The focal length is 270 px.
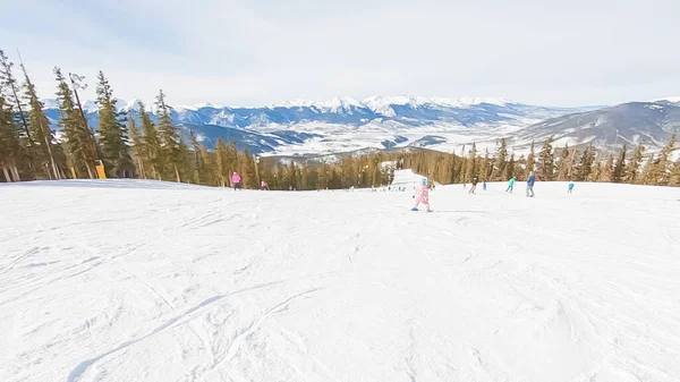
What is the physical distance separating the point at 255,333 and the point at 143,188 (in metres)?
16.1

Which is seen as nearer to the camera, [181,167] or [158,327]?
[158,327]

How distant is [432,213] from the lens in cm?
1053

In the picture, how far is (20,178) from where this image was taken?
2791cm

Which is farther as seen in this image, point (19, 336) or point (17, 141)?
point (17, 141)

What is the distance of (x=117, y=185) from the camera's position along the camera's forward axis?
16188 millimetres

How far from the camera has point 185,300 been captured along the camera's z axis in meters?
3.84

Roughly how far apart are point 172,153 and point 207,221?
1258 inches

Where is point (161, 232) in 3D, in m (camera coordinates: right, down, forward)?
(-4.61, 1.08, 7.02)

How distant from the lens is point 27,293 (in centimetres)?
393

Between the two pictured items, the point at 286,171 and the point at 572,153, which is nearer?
the point at 572,153

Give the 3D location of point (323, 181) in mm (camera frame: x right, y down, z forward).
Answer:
(-4796, -2646, 79375)

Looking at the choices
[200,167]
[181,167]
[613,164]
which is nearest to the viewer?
[181,167]

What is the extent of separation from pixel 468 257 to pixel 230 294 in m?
4.60

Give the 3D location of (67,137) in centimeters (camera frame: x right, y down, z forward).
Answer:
(-2775, -542, 2769)

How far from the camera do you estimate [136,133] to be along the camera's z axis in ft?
114

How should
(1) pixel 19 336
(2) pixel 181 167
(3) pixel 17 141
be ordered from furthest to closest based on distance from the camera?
1. (2) pixel 181 167
2. (3) pixel 17 141
3. (1) pixel 19 336

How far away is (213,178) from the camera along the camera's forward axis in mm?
48219

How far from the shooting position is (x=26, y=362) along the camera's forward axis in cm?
263

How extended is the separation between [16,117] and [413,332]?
128 feet

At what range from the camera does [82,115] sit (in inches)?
1030

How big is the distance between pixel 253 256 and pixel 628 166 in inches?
2919

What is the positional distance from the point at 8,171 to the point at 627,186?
57.7 m
